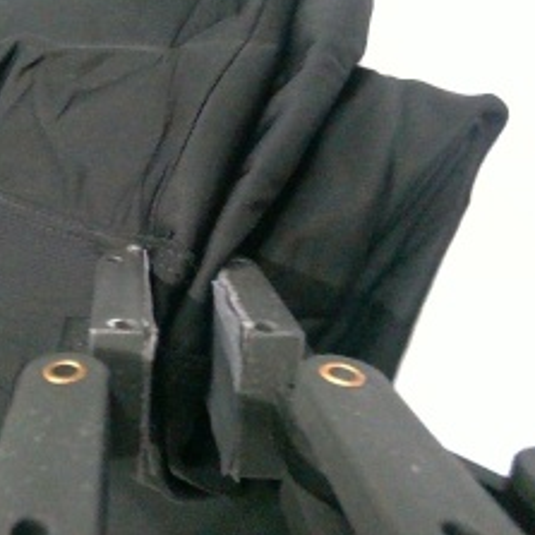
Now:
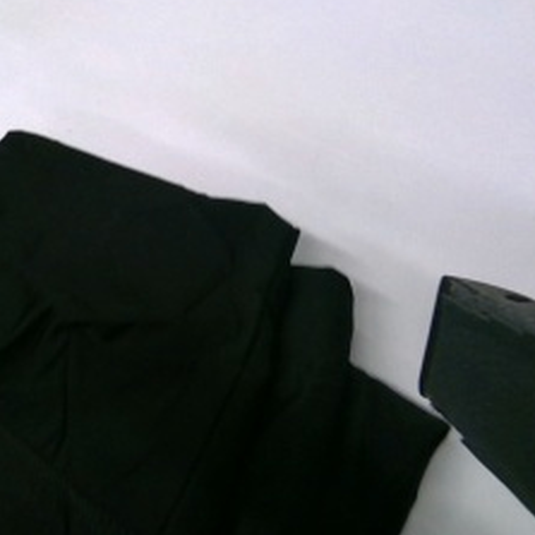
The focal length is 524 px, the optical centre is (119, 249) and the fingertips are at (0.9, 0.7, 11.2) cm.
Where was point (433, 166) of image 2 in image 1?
out of view
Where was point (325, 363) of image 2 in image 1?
[340, 40]
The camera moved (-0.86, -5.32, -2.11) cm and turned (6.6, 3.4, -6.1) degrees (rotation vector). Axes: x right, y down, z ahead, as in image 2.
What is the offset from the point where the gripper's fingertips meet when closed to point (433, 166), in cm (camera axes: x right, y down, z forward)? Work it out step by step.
Same point in image 1: out of view, so can't triangulate
Depth by eye ≈ 17.7 cm
Right of the camera = (x − centre x) × depth ÷ focal length = (433 − 119) × 17.7 ÷ 524 = 10.6 cm
Down from the camera = (y − centre y) × depth ÷ focal length = (166 − 249) × 17.7 ÷ 524 = -2.8 cm
From the fingertips = (right, down, depth) − fingertips = (10.6, -2.8, 17.7) − (0.9, 0.7, 11.2) = (9.7, -3.5, 6.5) cm
Is that point where the fingertips would close? no
